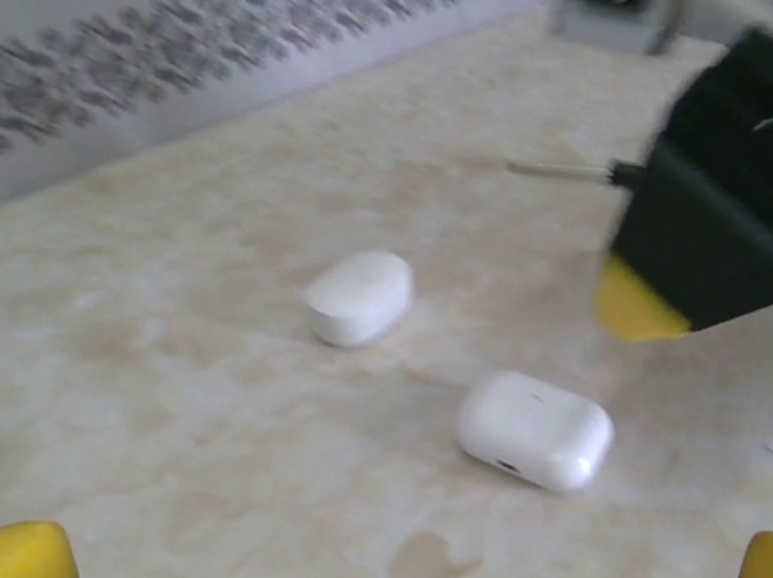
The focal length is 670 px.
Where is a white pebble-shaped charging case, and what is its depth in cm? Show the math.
Position in the image: (537, 431)
Edges: (464, 400), (603, 458)
Size in pixels = sqrt((603 - 464)^2 + (458 - 400)^2) = 151 px
Real size ≈ 6.0 cm
Depth = focal length * real size / size in pixels = 670 * 6.0 / 151 = 26.6 cm
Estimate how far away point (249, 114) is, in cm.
58.5
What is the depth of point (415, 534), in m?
0.26
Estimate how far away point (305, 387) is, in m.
0.32
